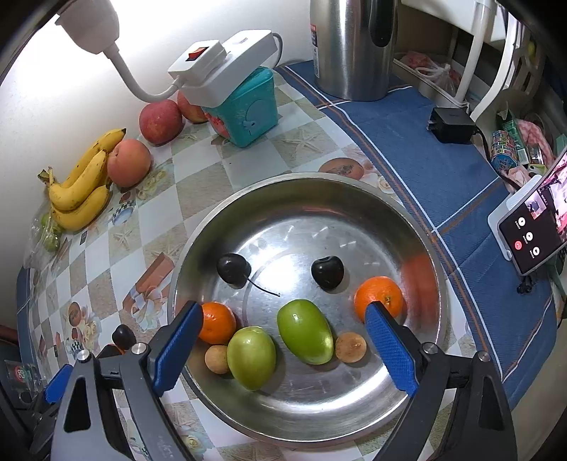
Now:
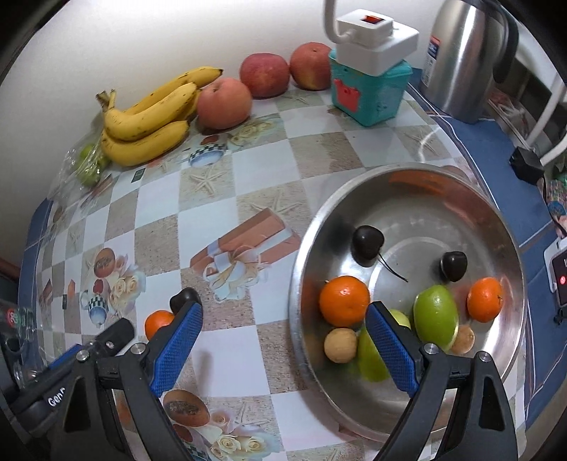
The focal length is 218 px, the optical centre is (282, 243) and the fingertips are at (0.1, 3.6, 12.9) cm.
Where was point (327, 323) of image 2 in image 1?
[205, 342]
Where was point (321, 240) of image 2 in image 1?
[187, 277]
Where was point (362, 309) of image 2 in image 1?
[225, 329]
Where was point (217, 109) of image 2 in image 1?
[120, 173]
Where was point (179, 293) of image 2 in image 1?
[115, 330]
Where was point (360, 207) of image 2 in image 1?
[228, 235]
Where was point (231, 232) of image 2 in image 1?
[142, 277]
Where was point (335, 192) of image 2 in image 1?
[193, 232]
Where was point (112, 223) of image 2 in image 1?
[73, 281]
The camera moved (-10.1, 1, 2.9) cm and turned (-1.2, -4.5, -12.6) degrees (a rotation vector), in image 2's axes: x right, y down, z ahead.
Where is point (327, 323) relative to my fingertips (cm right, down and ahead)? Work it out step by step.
In image 1: (205, 342)
Lens distortion: too large to triangulate
Depth ≈ 15.0 cm
Right of the camera ≈ 3.3 cm
Down from the camera ≈ 5.9 cm
Offset = (right, down, depth) - fingertips = (3.3, 5.9, 15.0) - (0.1, 3.6, 12.9) = (3.2, 2.3, 2.1) cm
Would the fingertips close on that exact spot? no
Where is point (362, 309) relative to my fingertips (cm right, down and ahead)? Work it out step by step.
In image 1: (225, 329)
Lens distortion: too large to triangulate
Depth ≈ 13.2 cm
Right of the camera ≈ 5.3 cm
Down from the camera ≈ 4.3 cm
Offset = (right, down, depth) - fingertips = (5.3, 4.3, 13.2) - (0.1, 3.6, 12.9) = (5.2, 0.7, 0.3) cm
Would the fingertips close on that exact spot? no
